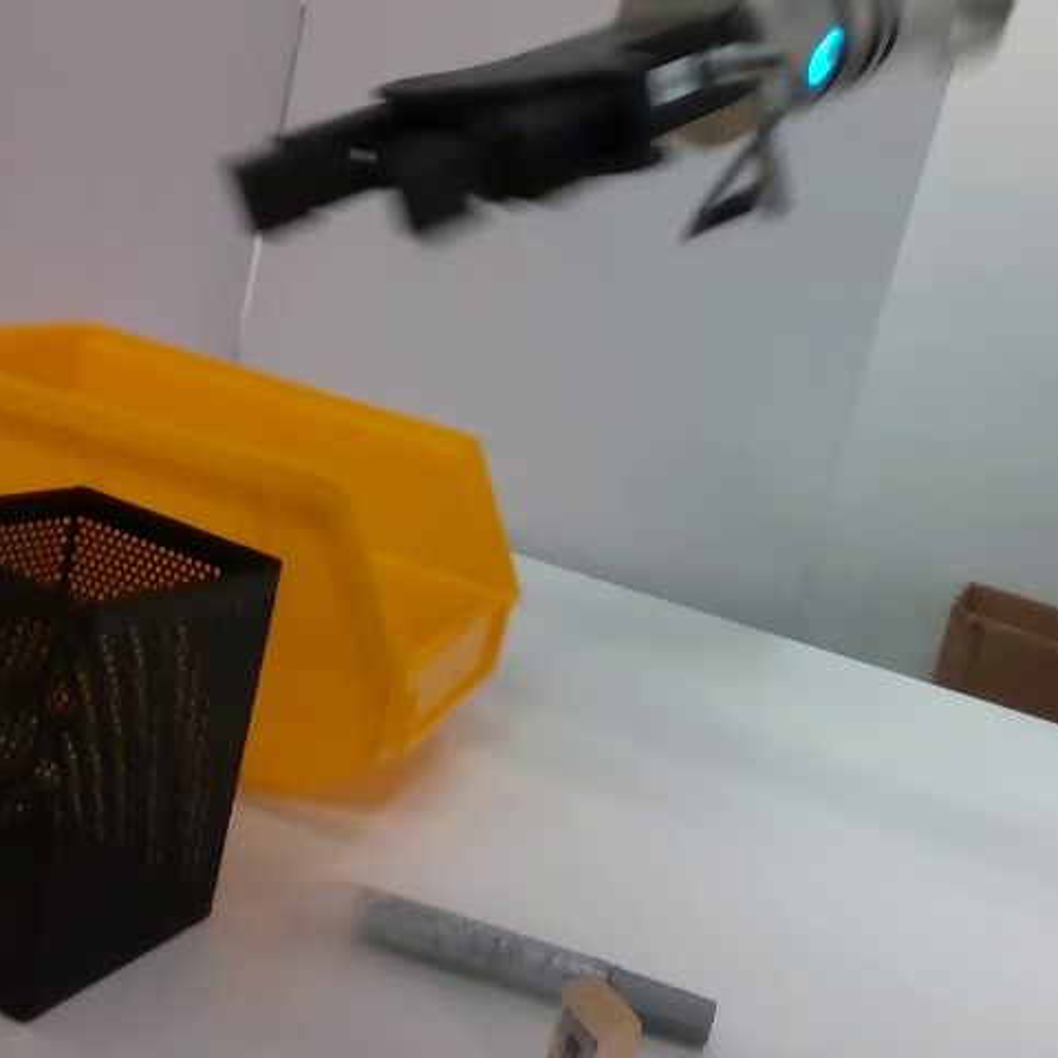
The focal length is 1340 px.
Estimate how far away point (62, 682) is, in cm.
30.7
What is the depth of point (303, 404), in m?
0.555
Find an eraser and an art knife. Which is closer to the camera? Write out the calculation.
Eraser: at (591, 1021), depth: about 33.1 cm
Art knife: at (516, 955), depth: about 38.9 cm
Compare the depths: 33.1 < 38.9
Answer: eraser
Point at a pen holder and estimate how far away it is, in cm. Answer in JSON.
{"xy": [95, 761], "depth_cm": 31.8}
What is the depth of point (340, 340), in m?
0.888
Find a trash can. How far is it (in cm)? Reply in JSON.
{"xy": [318, 598], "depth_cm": 43.9}
